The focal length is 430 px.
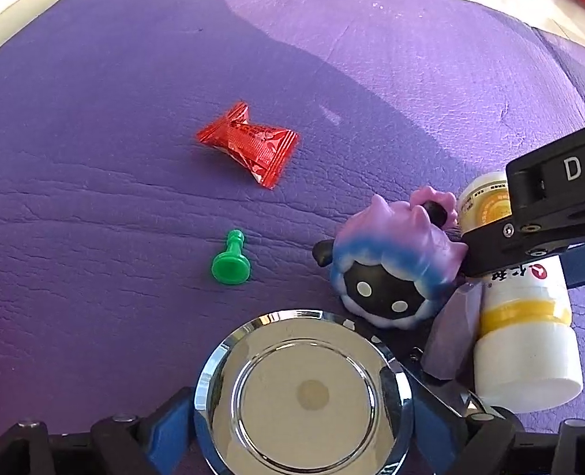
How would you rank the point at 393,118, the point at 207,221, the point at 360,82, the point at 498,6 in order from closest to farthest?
the point at 207,221, the point at 393,118, the point at 360,82, the point at 498,6

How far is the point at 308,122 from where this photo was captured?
270 millimetres

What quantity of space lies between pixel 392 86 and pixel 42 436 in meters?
0.308

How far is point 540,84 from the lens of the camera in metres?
0.351

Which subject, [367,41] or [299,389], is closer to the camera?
[299,389]

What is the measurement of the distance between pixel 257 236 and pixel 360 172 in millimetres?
75

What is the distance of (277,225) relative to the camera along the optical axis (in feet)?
0.703

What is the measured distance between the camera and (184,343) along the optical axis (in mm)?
172

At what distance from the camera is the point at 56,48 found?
0.347 metres

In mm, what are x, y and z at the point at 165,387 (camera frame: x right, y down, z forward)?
(-51, 59, 160)

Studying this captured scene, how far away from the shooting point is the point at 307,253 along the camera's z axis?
204mm

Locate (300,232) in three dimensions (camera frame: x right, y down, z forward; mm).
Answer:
(4, -2, 212)

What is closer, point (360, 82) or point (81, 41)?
point (360, 82)

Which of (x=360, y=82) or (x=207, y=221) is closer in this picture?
(x=207, y=221)

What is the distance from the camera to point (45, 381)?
157mm

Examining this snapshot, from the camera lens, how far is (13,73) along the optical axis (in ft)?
1.055

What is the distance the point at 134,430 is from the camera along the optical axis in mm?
95

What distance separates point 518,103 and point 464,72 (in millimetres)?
54

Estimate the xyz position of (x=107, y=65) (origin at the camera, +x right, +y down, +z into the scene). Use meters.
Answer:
(-0.152, -0.147, 0.317)

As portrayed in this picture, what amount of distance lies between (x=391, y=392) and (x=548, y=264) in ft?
0.292

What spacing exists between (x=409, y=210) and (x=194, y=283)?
99 millimetres

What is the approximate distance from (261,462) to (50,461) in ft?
0.208

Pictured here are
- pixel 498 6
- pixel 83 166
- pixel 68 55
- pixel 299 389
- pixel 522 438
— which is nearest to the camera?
pixel 522 438
